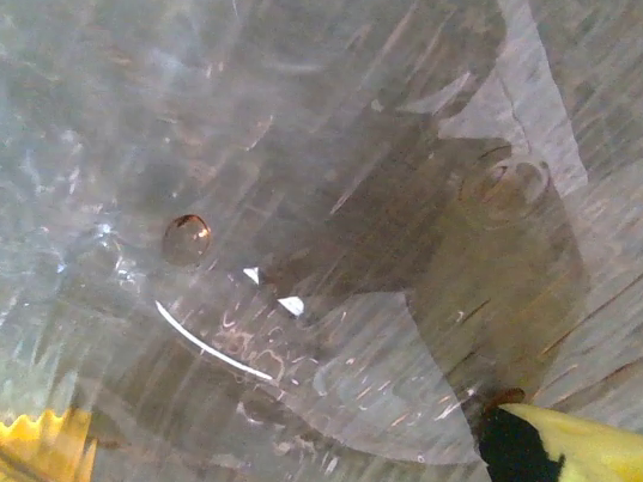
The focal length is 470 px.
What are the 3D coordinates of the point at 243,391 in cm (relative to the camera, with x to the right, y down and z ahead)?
(-1.5, 2.8, 8.7)

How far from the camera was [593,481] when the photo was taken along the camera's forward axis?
0.205 feet

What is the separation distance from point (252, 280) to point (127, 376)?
31 mm

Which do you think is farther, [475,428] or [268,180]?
[475,428]

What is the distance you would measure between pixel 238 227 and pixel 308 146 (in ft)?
0.055

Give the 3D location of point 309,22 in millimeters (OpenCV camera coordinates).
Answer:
(-2, -30, 64)

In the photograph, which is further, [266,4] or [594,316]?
[594,316]

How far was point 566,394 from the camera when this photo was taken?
90 millimetres

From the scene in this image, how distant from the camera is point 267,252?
0.076 metres

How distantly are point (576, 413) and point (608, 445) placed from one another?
0.021 metres

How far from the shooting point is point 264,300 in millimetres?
80

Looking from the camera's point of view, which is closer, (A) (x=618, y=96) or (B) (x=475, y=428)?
(A) (x=618, y=96)

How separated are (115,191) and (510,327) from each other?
0.070 meters

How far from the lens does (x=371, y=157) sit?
7.2 cm

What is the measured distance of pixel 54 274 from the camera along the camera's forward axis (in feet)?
0.250

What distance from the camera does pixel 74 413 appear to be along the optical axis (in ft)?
0.276

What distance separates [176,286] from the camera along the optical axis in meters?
0.078
